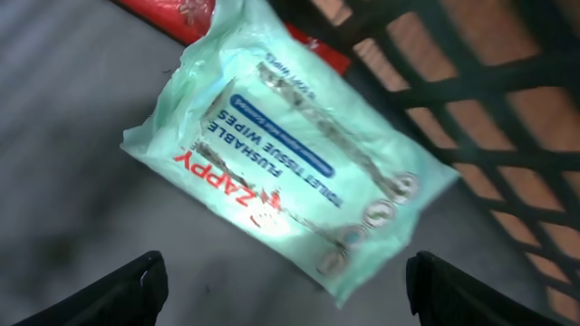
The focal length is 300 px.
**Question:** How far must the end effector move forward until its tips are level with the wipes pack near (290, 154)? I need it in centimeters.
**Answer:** 3.2 cm

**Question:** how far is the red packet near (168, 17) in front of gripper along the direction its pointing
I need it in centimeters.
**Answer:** 5.7 cm

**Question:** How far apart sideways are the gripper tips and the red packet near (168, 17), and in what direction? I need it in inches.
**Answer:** left: 1.9 in

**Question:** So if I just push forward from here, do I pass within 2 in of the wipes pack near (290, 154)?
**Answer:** yes

